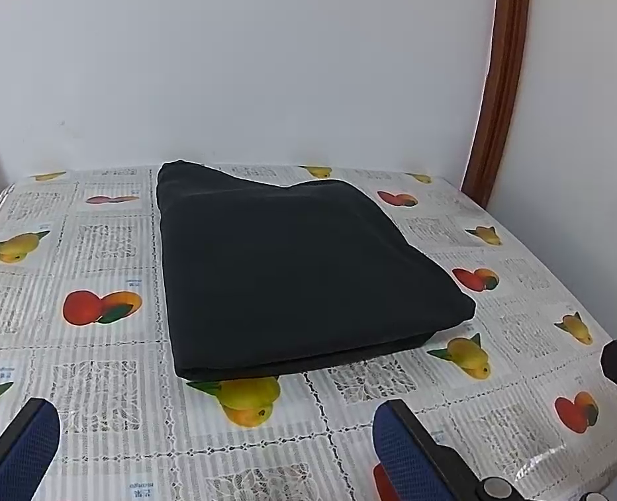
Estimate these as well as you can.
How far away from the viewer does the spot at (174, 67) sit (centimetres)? Depth: 60.0 centimetres.
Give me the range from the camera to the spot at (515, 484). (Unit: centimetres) It's about 28.2 centimetres away.
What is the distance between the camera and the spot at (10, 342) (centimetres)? 29.7 centimetres from the camera.
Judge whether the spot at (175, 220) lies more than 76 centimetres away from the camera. Nope
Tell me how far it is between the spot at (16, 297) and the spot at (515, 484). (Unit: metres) About 0.524 metres apart.
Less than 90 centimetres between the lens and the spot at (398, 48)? Yep
